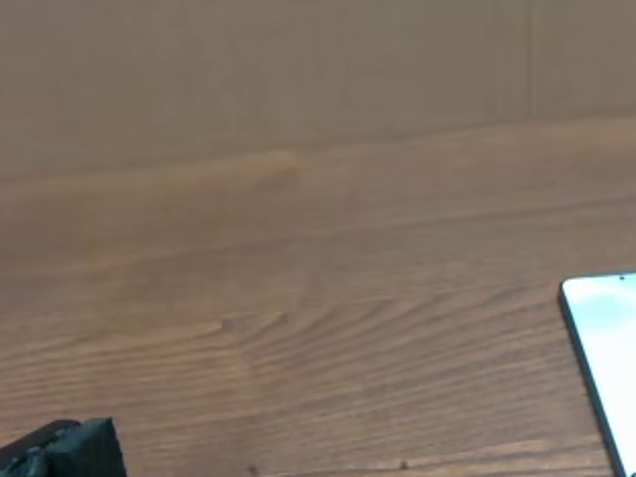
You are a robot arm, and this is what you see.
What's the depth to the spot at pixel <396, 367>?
35.0 cm

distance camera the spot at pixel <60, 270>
49.5 cm

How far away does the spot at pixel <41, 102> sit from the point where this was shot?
61.5 cm

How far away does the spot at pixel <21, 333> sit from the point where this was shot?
43.6 cm

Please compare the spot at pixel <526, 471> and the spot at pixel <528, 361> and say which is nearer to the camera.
the spot at pixel <526, 471>

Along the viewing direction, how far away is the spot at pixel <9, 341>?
43.0 cm

